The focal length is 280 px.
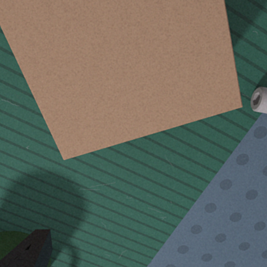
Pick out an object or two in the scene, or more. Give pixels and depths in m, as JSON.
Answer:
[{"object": "box", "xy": [119, 56], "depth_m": 0.178}]

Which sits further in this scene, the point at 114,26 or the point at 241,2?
the point at 241,2

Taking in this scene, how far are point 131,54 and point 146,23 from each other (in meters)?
0.02

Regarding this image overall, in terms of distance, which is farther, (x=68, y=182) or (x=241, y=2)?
(x=68, y=182)

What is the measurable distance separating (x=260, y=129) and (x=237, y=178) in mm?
65

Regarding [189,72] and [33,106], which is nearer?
[189,72]

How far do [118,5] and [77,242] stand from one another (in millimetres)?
295

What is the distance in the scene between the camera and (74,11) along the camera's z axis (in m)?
0.17

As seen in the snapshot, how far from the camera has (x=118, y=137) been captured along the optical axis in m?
0.20

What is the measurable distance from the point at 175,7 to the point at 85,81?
7.3 centimetres

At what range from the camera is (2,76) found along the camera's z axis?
27.4 centimetres

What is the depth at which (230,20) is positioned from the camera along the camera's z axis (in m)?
0.26

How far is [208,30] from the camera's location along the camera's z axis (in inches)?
6.78

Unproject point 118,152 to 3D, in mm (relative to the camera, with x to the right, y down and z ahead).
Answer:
(-17, 21, 307)

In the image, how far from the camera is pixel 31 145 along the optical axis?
0.30 metres

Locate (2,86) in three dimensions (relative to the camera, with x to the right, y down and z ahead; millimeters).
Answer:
(-131, -47, 277)

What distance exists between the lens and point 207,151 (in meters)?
0.31

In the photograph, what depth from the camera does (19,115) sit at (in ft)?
0.95
